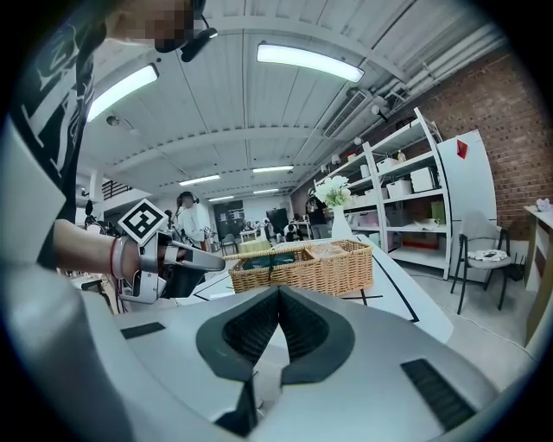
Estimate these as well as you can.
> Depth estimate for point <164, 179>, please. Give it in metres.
around 3.325 metres
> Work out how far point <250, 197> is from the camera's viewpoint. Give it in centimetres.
around 552.3 centimetres
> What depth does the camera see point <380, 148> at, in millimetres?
around 1623 millimetres
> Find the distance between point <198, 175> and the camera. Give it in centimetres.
around 387.4 centimetres
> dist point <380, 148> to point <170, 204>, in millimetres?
around 6572 millimetres
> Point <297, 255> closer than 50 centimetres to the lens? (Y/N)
Y
